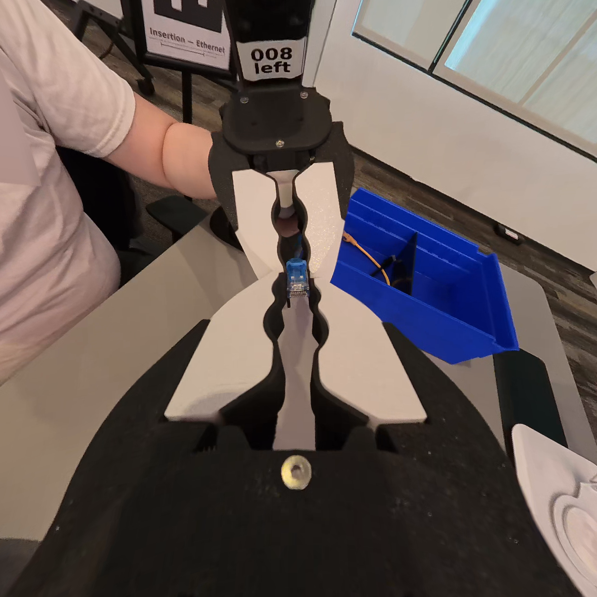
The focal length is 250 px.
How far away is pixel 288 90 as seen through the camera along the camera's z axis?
16.9cm

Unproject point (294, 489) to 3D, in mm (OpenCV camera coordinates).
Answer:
(-1, 36, 47)

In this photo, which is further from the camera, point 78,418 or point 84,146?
point 84,146

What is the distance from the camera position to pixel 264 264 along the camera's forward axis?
14.7cm

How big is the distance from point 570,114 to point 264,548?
3.196m

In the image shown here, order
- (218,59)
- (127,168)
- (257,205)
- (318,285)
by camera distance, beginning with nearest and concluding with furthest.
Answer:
1. (318,285)
2. (257,205)
3. (127,168)
4. (218,59)

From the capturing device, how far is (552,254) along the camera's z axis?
2.644 metres

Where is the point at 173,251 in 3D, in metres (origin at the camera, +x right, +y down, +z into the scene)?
(-0.192, -0.072, 0.387)

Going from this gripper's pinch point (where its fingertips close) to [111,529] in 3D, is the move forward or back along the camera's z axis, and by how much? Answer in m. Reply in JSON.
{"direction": "back", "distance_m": 0.102}

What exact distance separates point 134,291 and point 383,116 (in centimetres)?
276.2

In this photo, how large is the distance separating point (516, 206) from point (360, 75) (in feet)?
6.211

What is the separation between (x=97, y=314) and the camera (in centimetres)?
30.4

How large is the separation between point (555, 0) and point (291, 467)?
9.983 ft

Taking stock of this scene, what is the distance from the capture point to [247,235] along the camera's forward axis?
0.150 metres

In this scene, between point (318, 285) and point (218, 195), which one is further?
point (218, 195)

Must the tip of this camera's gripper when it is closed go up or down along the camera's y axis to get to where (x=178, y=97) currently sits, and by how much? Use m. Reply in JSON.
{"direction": "up", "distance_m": 1.687}

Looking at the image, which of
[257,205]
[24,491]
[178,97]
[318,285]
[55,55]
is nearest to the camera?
[318,285]

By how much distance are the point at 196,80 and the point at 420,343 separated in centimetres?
319.8

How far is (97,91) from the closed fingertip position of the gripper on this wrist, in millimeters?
370

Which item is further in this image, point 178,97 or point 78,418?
point 178,97

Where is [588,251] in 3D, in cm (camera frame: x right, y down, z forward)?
(285.3, -46.3, 246.4)

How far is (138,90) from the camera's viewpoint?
2.005 metres

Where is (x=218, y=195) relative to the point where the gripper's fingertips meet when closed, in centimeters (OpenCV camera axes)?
(-4.9, -5.4, 1.2)

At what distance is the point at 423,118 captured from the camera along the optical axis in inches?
87.03

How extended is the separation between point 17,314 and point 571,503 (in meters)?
0.740

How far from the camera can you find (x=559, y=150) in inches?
81.15

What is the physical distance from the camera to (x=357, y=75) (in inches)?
85.24
